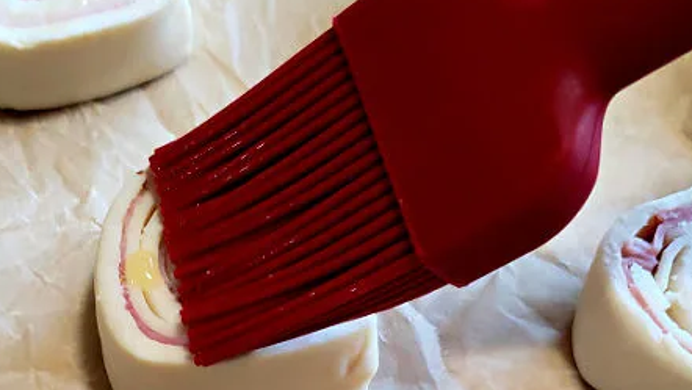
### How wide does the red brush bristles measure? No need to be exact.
Roughly 46 millimetres

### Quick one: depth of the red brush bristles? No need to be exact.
Roughly 265 millimetres

